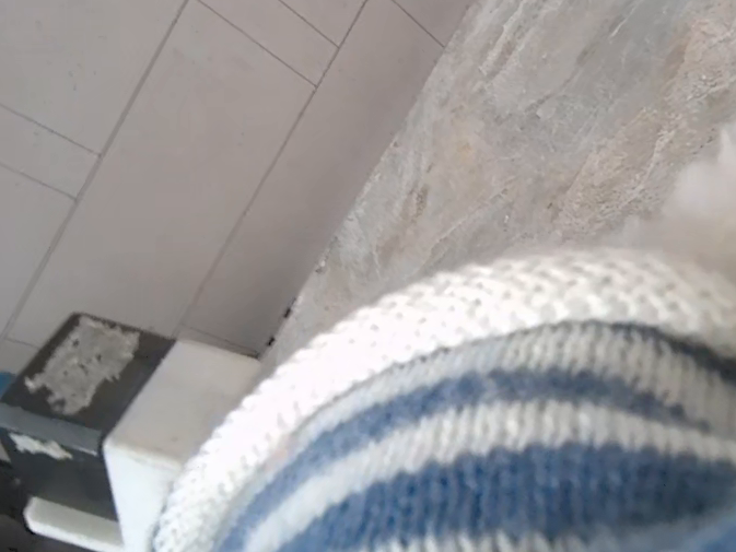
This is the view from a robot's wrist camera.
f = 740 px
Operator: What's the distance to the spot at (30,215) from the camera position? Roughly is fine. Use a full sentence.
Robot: Relative to the camera, the spot at (30,215) sits at a depth of 63 centimetres.
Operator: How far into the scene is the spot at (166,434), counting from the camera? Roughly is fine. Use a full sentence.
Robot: The scene depth at the spot at (166,434) is 16 centimetres.
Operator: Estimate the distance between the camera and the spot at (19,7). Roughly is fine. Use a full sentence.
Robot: The spot at (19,7) lies at roughly 58 centimetres from the camera.
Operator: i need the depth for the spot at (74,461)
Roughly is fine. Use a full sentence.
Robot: From the viewpoint of this photo, the spot at (74,461) is 16 centimetres away.
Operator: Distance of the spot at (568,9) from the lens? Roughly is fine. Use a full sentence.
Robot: From the viewpoint of this photo, the spot at (568,9) is 54 centimetres away.
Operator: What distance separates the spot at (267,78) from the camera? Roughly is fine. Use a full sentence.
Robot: In this image, the depth of the spot at (267,78) is roughly 66 centimetres.
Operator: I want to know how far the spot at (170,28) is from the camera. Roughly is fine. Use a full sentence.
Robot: From the viewpoint of this photo, the spot at (170,28) is 62 centimetres away.
